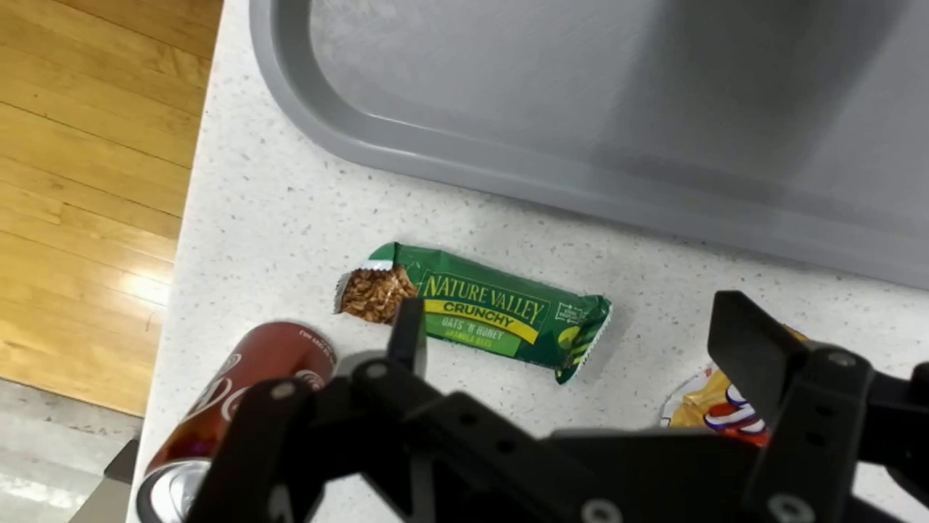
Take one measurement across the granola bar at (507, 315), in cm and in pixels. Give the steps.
Real size ≈ 12.9 cm
Edge pixels: (357, 268), (594, 343)
Size in the image = √((594 - 357)² + (343 - 268)²) = 249 px
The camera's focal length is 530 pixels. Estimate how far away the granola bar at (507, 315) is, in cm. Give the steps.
Distance = focal length · real size / size in the image = 530 · 12.9 / 249 = 27.5 cm
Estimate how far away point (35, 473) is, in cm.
144.6
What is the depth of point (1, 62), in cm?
105.0
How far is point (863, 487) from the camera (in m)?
0.338
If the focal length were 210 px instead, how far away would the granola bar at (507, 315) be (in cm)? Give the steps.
Distance = focal length · real size / size in the image = 210 · 12.9 / 249 = 10.9 cm
